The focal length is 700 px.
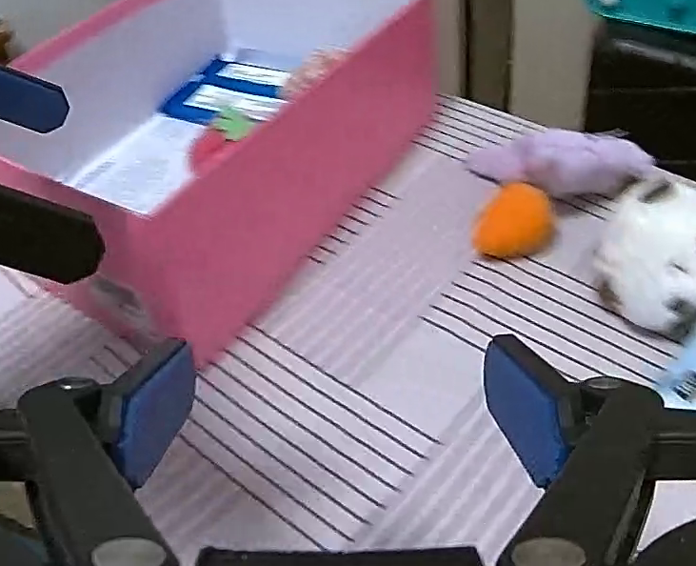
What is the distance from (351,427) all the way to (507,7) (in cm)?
125.3

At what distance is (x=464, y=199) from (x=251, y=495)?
0.240 m

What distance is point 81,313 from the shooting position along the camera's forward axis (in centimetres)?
40.3

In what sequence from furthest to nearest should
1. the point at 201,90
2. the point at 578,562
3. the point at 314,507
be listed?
the point at 201,90 → the point at 314,507 → the point at 578,562

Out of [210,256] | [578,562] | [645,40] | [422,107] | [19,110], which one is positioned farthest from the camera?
[645,40]

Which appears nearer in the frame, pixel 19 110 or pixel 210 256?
pixel 19 110

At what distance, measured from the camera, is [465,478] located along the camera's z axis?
31.6cm

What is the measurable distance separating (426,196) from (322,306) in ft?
0.374

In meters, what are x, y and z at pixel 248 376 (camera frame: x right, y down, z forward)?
(-0.051, 0.049, 0.367)

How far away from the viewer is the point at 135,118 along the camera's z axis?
531 mm

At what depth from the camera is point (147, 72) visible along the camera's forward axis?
1.720ft

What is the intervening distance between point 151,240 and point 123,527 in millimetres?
249

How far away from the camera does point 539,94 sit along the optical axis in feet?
4.183

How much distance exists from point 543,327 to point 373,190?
158 mm

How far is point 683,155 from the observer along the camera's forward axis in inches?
36.56

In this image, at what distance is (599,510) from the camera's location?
6.7 cm

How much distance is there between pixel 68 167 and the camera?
0.488m

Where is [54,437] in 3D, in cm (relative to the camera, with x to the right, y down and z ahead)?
(-3.6, 2.0, 8.2)

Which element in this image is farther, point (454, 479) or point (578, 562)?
point (454, 479)

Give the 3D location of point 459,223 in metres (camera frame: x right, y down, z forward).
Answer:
(0.070, -0.037, 0.441)

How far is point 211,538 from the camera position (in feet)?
0.984

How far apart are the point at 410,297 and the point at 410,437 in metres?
0.094

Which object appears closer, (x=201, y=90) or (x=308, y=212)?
(x=308, y=212)
